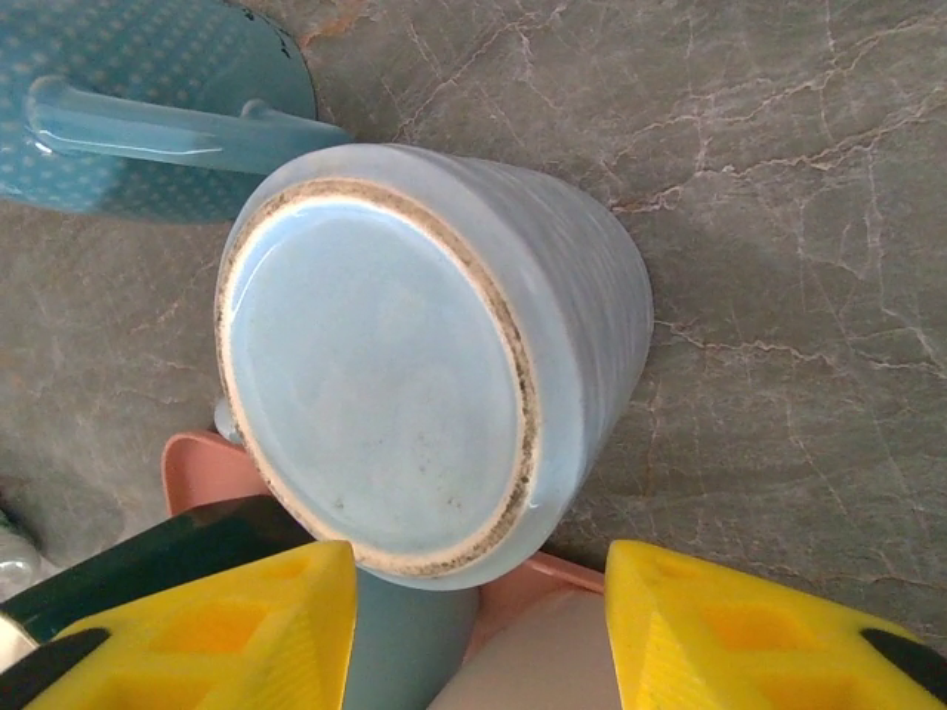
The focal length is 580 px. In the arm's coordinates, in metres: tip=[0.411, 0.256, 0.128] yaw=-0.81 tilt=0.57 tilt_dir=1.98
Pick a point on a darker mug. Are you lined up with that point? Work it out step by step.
Darker mug: pixel (133, 104)
Spot straight below the gripper: (537, 510)
Gap right in the picture: about -0.126 m
Gap up in the picture: about 0.082 m
Picture right, in the arm's axes = (cos(yaw), sin(yaw)) = (cos(-0.81), sin(-0.81)) = (0.689, -0.724)
Picture up, in the arm's axes = (-sin(yaw), cos(yaw)) = (0.724, 0.689)
Move = gap right * picture right + gap up * picture up = -0.126 * (0.689, -0.724) + 0.082 * (0.724, 0.689) = (-0.027, 0.148) m
Goal = tip + move = (0.411, 0.256) + (-0.027, 0.148) = (0.384, 0.404) m
Distance to move = sqrt((-0.027)^2 + 0.148^2) = 0.150 m
Lined up (within 0.02 m)? 0.150 >= 0.02, so no
